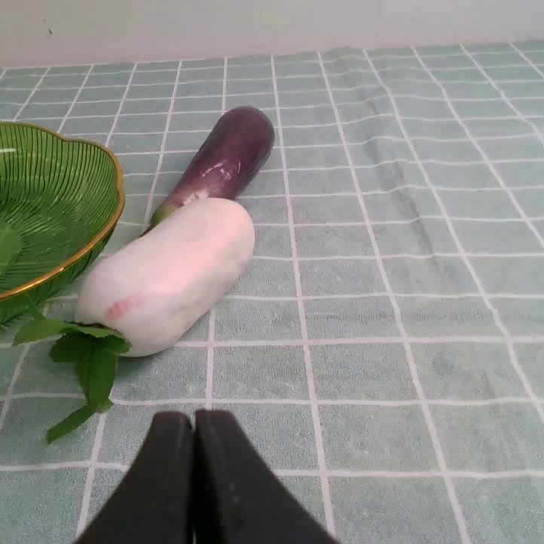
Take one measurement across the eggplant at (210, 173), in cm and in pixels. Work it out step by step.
Physical span ≈ 3.9 cm
Endpoints: (191, 160), (239, 193)
Span in pixels = √((239 − 191)² + (193 − 160)²) = 58 px
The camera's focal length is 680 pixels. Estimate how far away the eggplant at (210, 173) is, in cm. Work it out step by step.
Distance from the camera = focal length × physical span / span in pixels = 680 × 3.9 / 58 = 45.7 cm
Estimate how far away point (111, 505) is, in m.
0.085
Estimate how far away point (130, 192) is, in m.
0.503
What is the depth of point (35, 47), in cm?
75.9
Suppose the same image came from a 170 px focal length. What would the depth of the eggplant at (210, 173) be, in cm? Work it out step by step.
Distance from the camera = focal length × physical span / span in pixels = 170 × 3.9 / 58 = 11.4 cm
